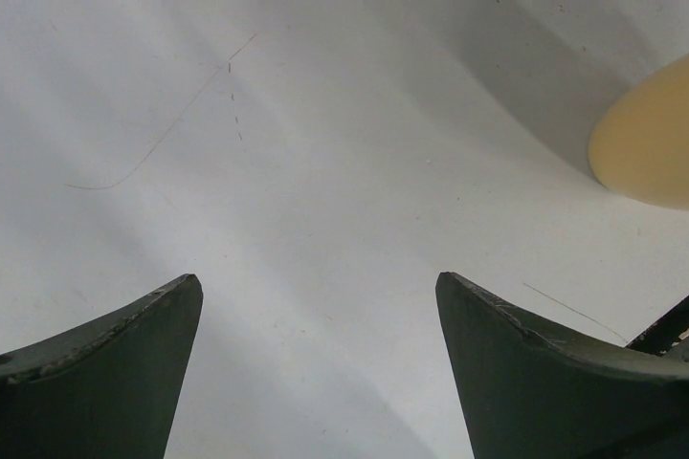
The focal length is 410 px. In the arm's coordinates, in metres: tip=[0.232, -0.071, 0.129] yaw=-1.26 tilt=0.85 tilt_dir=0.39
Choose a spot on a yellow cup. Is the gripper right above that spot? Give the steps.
Yellow cup: pixel (657, 134)
Where the gripper would land: (336, 255)
Error right in the picture ≈ 0.151 m
Error up in the picture ≈ 0.061 m
Picture right, in the arm's axes = (cos(yaw), sin(yaw)) = (cos(-1.26), sin(-1.26)) = (0.306, -0.952)
Picture up, in the arm's axes = (-sin(yaw), cos(yaw)) = (0.952, 0.306)
Move = error right × picture right + error up × picture up = 0.151 × (0.306, -0.952) + 0.061 × (0.952, 0.306) = (0.104, -0.125) m
Goal = tip + move = (0.232, -0.071) + (0.104, -0.125) = (0.336, -0.196) m
Distance to move = √(0.104² + (-0.125)²) = 0.163 m
Lined up (within 0.02 m)? 0.163 ≥ 0.02, so no
